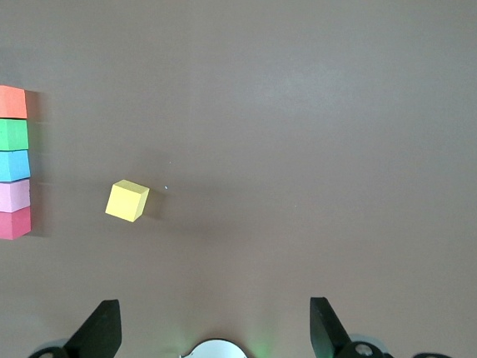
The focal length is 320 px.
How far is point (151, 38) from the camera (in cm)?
63.8
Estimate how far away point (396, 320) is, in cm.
73.6
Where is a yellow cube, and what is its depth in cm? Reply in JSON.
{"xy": [128, 196], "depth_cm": 63.9}
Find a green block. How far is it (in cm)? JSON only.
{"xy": [0, 135], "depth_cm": 62.8}
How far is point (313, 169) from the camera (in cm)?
67.7
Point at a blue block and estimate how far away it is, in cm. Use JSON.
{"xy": [0, 165], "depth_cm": 63.7}
